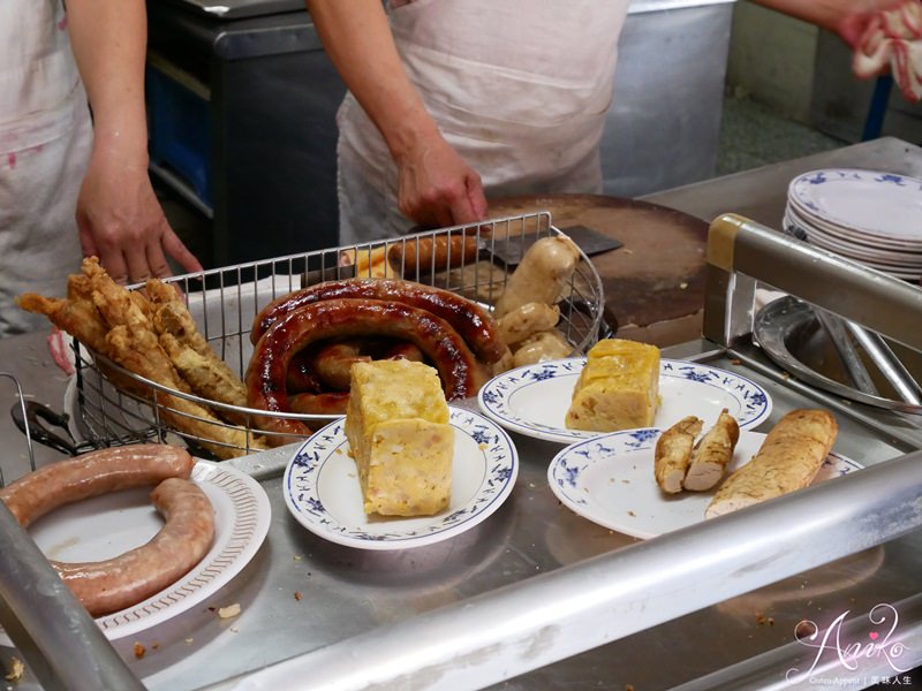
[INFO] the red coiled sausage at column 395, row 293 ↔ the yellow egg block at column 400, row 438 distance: 0.31m
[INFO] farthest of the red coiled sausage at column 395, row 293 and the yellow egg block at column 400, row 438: the red coiled sausage
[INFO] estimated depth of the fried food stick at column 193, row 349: 1.40m
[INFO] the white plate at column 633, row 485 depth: 1.17m
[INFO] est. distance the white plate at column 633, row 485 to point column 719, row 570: 0.27m
